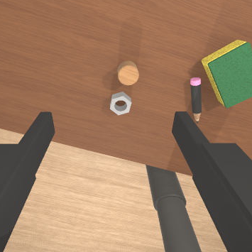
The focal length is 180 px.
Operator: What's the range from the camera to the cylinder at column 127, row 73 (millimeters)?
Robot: ~292 millimeters.
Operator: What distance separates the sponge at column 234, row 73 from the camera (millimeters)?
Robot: ~306 millimeters.
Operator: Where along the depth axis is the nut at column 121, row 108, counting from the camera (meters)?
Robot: ~0.360 meters.
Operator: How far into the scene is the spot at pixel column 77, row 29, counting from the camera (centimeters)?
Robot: ~27.1 centimeters.
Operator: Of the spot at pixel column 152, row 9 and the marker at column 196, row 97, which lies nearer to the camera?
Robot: The spot at pixel column 152, row 9.
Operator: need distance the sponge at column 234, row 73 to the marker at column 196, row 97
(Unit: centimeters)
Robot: ~7.2 centimeters.
